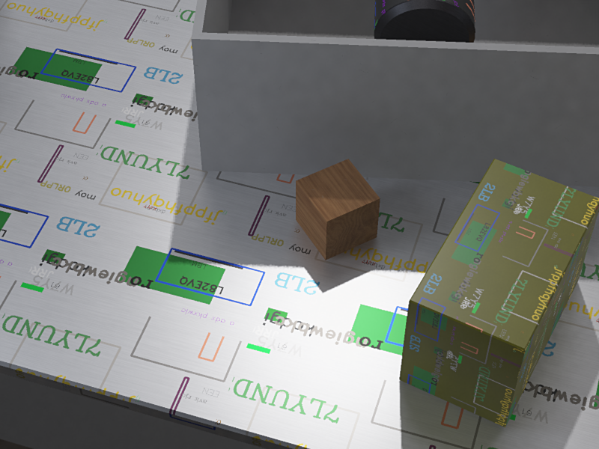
Given the block at pixel [337, 209] and the spot at pixel [52, 410], return the one closer to the camera.
=> Looking at the block at pixel [337, 209] and the spot at pixel [52, 410], the camera sits closer to the spot at pixel [52, 410].
Which is nearer to us in this shot, the box at pixel [496, 291] or the spot at pixel [198, 188]?
=> For the box at pixel [496, 291] versus the spot at pixel [198, 188], closer to the camera is the box at pixel [496, 291].
What distance is the spot at pixel [167, 221] from the camera at? A rough figure will do.
=> The depth at the spot at pixel [167, 221] is 0.82 m.
